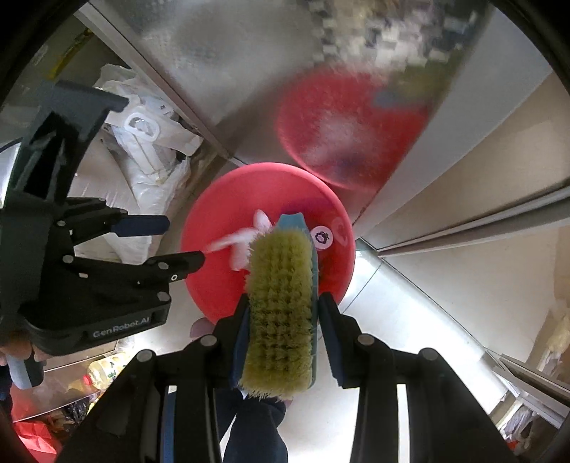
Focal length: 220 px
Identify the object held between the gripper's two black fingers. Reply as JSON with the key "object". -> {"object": "brush"}
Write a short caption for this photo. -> Gripper holding a brush above a bucket
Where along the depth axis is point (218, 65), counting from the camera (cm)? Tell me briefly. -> Around 13.2 centimetres.
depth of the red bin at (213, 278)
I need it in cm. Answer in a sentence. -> I'd estimate 29.6 centimetres.
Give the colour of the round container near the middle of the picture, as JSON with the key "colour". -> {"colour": "red"}
